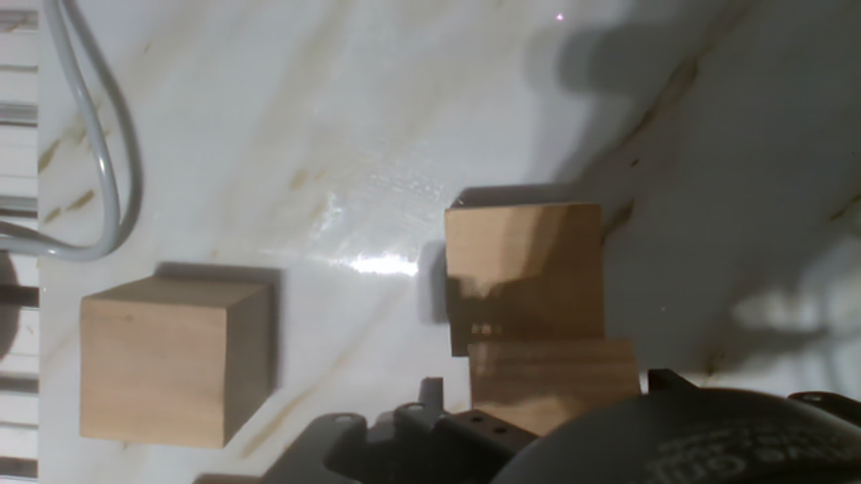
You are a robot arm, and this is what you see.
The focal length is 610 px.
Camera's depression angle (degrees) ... 84
